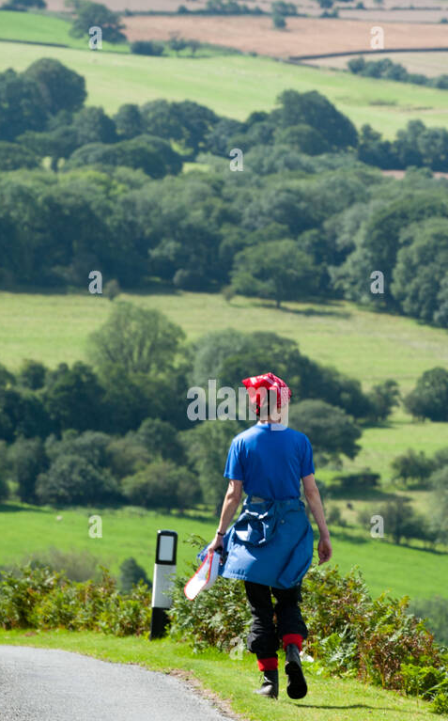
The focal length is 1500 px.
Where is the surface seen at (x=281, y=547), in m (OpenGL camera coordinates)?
(0.42, -1.38, -11.01)

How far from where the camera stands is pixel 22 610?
22.5 m

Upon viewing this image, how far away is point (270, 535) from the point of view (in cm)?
1100

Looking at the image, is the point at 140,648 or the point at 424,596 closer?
the point at 140,648

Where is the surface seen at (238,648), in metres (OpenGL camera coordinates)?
(0.15, -3.01, -15.50)

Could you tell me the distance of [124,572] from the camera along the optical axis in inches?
2979

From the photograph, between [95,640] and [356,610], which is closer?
[356,610]

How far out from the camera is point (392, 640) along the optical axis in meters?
14.0

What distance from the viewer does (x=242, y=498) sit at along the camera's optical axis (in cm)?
1169

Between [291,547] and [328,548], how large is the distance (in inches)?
12.5

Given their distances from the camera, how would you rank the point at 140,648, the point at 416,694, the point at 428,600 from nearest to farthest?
1. the point at 416,694
2. the point at 140,648
3. the point at 428,600

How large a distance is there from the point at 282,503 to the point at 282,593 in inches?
29.4

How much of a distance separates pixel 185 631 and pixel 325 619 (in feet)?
7.18

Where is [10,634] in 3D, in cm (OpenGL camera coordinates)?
(-313, -401, -2178)

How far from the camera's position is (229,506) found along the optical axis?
1094 centimetres

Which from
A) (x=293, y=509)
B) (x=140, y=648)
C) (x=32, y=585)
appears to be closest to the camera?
(x=293, y=509)

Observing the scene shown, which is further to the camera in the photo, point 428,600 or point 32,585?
point 428,600

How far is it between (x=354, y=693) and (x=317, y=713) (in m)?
1.68

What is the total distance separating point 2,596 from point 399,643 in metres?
10.5

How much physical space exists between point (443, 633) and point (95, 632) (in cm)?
4952

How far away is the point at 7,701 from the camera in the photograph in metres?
11.9

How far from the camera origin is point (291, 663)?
11308 mm

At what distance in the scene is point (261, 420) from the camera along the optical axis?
11.1 meters
